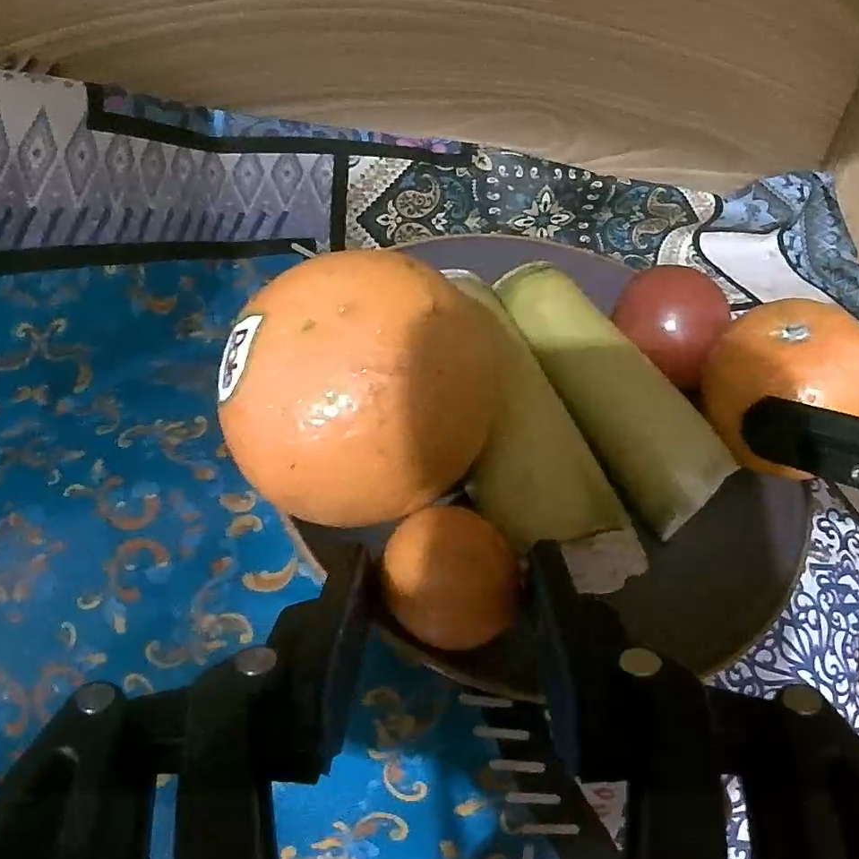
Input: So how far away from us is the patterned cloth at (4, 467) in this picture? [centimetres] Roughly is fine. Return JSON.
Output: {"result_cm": 14}
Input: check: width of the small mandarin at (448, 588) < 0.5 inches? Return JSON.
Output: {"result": false}
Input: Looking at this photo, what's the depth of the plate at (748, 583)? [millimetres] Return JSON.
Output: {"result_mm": 149}
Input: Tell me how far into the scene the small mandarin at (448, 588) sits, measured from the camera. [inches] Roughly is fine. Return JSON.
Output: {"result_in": 4}
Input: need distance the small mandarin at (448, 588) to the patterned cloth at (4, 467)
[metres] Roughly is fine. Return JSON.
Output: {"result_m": 0.15}
